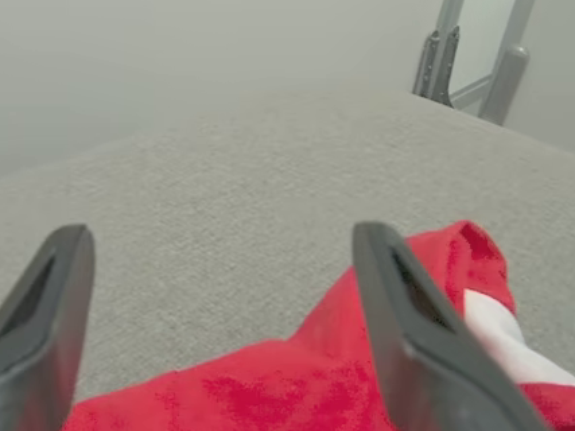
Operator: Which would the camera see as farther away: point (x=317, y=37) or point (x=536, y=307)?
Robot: Point (x=317, y=37)
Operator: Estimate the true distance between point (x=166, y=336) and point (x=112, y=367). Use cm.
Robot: 2.9 centimetres
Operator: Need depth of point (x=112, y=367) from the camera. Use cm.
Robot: 26.3 centimetres
